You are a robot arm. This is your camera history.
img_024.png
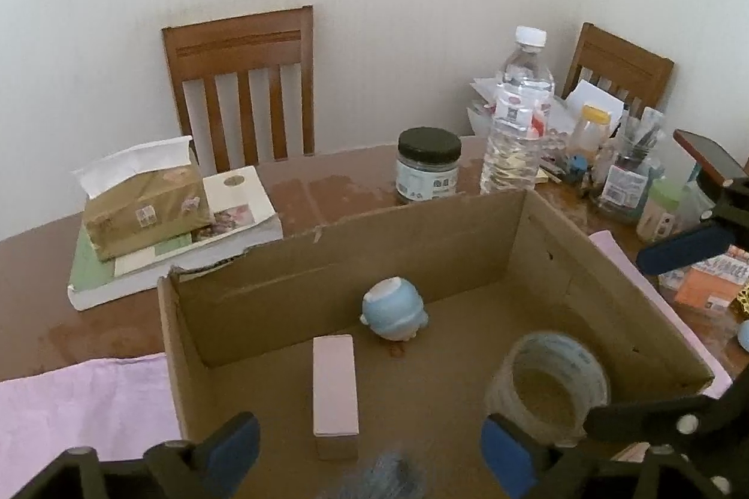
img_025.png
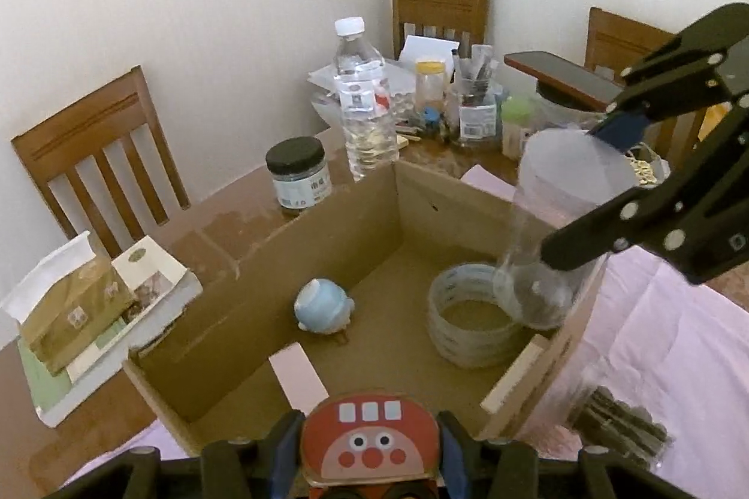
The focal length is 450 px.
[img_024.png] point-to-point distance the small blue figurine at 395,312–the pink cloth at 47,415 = 308 millimeters.
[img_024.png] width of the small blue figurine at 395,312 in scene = 46 millimeters.
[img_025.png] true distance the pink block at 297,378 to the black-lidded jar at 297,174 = 269 millimeters.
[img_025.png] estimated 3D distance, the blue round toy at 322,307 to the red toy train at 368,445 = 250 millimeters.
